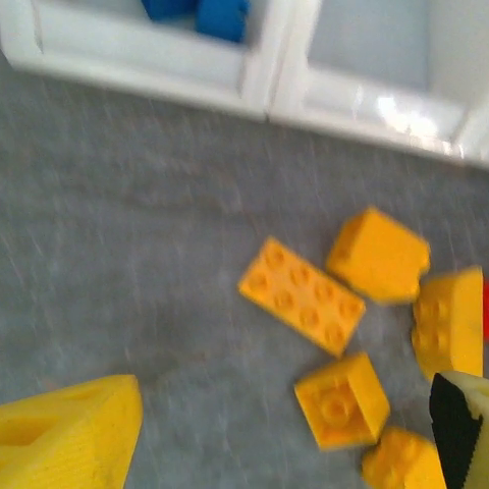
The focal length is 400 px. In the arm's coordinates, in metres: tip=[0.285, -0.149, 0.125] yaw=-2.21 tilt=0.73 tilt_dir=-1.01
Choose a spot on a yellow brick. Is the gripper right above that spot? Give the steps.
Yellow brick: at (280, 282)
Spot straight below the gripper: (215, 362)
Gap right in the image: about 0.031 m
Gap up in the image: about 0.040 m
Image right, in the arm's axes = (cos(yaw), sin(yaw)) = (cos(-2.21), sin(-2.21)) = (-0.597, -0.803)
Image up, in the arm's axes = (-sin(yaw), cos(yaw)) = (0.803, -0.597)
Move = gap right * image right + gap up * image up = 0.031 * (-0.597, -0.803) + 0.040 * (0.803, -0.597) = (0.014, -0.049) m
Goal = tip + move = (0.285, -0.149) + (0.014, -0.049) = (0.299, -0.198) m
Distance to move = sqrt(0.014^2 + (-0.049)^2) = 0.051 m
Lined up (within 0.02 m)? 0.051 >= 0.02, so no
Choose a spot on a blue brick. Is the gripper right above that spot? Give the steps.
Blue brick: at (219, 17)
Spot straight below the gripper: (215, 362)
Gap right in the image: about -0.007 m
Gap up in the image: about 0.172 m
Image right, in the arm's axes = (cos(yaw), sin(yaw)) = (cos(-2.21), sin(-2.21)) = (-0.597, -0.803)
Image up, in the arm's axes = (-sin(yaw), cos(yaw)) = (0.803, -0.597)
Move = gap right * image right + gap up * image up = -0.007 * (-0.597, -0.803) + 0.172 * (0.803, -0.597) = (0.142, -0.097) m
Goal = tip + move = (0.285, -0.149) + (0.142, -0.097) = (0.427, -0.246) m
Distance to move = sqrt(0.142^2 + (-0.097)^2) = 0.172 m
Lined up (within 0.02 m)? 0.172 >= 0.02, so no
